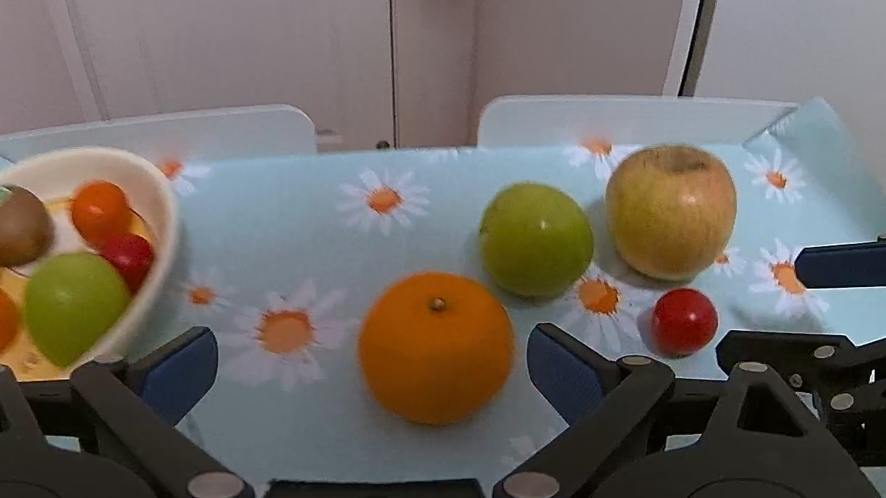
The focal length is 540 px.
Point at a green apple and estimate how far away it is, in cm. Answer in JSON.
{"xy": [534, 229], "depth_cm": 22.9}
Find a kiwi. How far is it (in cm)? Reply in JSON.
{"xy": [12, 223], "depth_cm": 25.9}
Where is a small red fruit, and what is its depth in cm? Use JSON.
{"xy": [131, 256], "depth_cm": 24.6}
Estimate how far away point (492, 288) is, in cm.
26.0
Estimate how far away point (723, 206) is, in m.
0.22
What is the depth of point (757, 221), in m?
0.28
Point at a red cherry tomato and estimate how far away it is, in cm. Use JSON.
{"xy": [686, 321], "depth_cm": 21.0}
